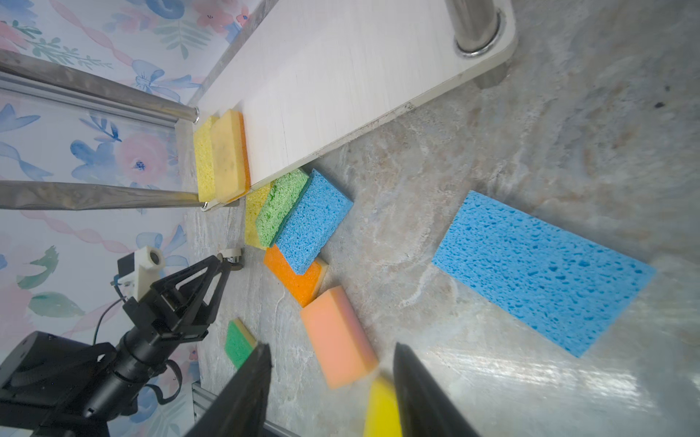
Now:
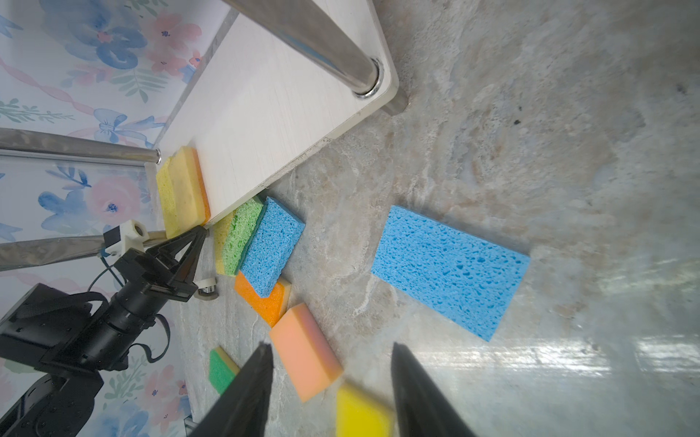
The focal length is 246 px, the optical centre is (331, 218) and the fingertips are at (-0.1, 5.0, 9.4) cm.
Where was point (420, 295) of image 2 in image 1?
[493, 294]
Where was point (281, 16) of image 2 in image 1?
out of view
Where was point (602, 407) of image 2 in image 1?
out of view
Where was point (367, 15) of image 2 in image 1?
out of view
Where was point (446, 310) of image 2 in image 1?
[526, 315]
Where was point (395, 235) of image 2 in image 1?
[470, 225]
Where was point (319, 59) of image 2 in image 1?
out of view
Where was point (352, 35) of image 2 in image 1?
out of view
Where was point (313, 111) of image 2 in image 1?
[397, 71]
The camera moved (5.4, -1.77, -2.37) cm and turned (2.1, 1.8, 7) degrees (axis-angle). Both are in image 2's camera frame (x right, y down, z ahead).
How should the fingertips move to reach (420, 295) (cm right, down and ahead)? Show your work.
Same point in image 1: (493, 294)
Lens distortion: small
With the camera's turn undone = (493, 294) rotated by (-2.1, -1.8, -7) degrees = (492, 283)
Parallax in x = 492 - 420 = 72 px
Pixels from centre = 492 - 331 = 161 px
Depth = (focal length * move right - pixels from centre * move ahead) / parallax = (246 * 5.4 - 161 * (-2.37)) / 72 = (1328.4 - (-381.57)) / 72 = 1709.97 / 72 = 23.7 cm
Right of the camera ≈ 8.6 cm
Down from the camera ≈ 7.0 cm
Offset = (right, down, depth) - fingertips = (8.6, 7.0, 23.7) - (-0.1, 5.0, 9.4) = (8.7, 2.0, 14.3) cm
Between the fingers? no
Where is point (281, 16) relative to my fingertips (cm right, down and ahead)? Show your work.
Same point in image 1: out of view, so can't triangulate
Depth by eye ≈ 12.3 cm
Right of the camera ≈ -2.5 cm
Down from the camera ≈ -9.5 cm
Offset = (right, down, depth) - fingertips = (-2.5, -9.5, 12.3) - (-0.1, 5.0, 9.4) = (-2.4, -14.5, 2.9) cm
Between the fingers? no
